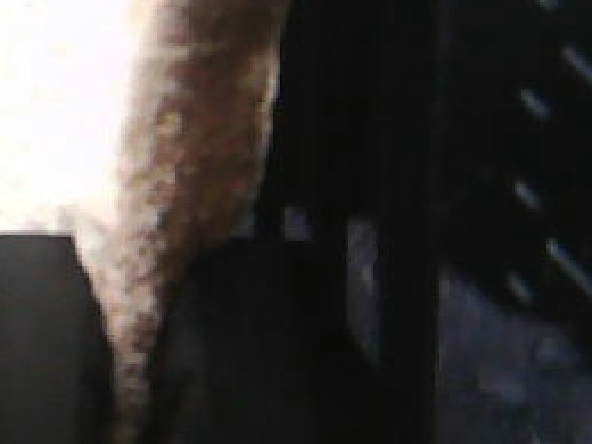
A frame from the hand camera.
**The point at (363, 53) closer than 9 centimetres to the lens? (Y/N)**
N.

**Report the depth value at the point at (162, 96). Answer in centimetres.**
10.2

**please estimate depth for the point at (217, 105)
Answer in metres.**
0.103

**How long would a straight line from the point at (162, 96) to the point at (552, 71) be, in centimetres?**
4.4

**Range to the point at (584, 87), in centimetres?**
12.0

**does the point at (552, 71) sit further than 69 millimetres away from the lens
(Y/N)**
Y.

